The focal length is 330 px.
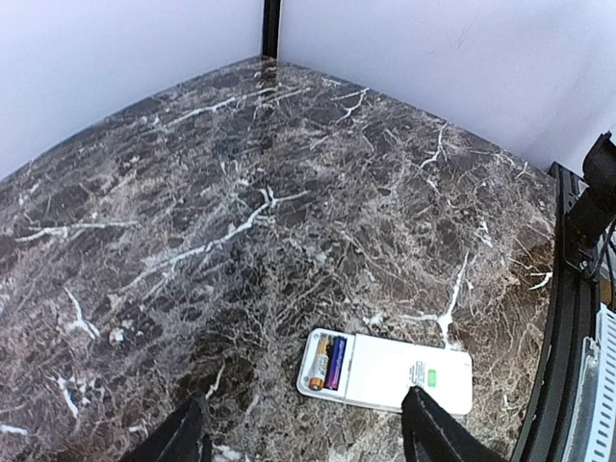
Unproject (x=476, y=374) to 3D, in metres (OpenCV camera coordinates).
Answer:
(0.153, 0.124, 0.240)

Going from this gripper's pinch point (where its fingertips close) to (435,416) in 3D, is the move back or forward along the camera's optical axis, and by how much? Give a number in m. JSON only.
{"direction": "back", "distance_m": 0.021}

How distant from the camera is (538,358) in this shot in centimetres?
24.8

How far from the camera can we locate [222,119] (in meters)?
0.485

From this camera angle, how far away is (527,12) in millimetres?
401

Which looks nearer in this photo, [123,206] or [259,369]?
[259,369]

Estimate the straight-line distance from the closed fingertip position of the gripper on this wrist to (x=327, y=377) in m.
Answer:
0.142

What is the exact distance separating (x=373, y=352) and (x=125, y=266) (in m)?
0.240

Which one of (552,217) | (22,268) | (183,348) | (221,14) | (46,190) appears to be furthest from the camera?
(221,14)

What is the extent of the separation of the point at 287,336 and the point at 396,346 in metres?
0.088

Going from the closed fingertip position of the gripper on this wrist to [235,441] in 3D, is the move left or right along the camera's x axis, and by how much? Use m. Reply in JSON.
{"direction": "left", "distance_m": 0.048}

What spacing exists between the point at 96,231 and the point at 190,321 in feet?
0.528

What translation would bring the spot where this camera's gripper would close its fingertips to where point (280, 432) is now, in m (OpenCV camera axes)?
(-0.016, 0.089, 0.113)

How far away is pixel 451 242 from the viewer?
34.5 centimetres

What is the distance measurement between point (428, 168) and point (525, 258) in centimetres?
18.3

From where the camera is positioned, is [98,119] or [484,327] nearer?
[484,327]

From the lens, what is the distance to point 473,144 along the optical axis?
0.508 m

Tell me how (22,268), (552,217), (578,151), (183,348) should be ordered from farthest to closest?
(578,151) → (552,217) → (22,268) → (183,348)

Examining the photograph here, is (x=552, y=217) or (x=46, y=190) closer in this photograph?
(x=46, y=190)

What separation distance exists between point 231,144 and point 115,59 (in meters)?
0.303

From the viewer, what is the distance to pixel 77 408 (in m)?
0.193

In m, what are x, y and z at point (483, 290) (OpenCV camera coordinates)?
(0.190, 0.060, 0.302)

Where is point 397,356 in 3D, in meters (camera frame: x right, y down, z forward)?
(0.075, 0.095, 0.234)

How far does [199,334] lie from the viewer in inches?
9.96

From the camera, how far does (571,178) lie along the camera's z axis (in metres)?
0.488

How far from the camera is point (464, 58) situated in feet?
1.744

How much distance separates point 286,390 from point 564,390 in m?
0.270
